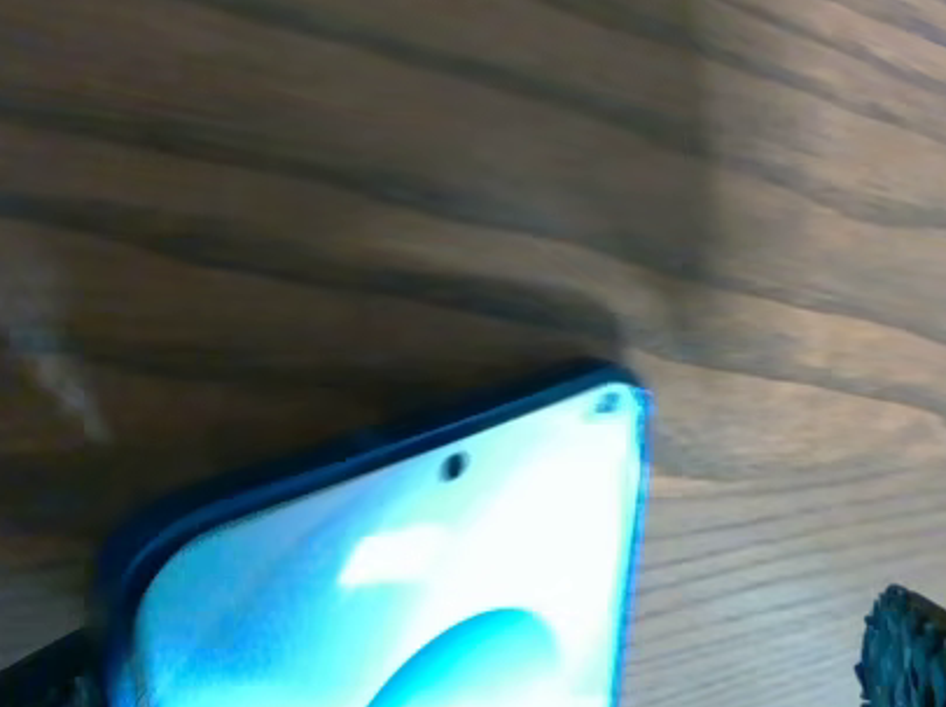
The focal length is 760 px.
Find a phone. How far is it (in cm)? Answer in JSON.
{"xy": [363, 596], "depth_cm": 8.6}
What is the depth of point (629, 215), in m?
0.112
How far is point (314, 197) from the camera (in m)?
0.088
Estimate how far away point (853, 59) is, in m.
0.125
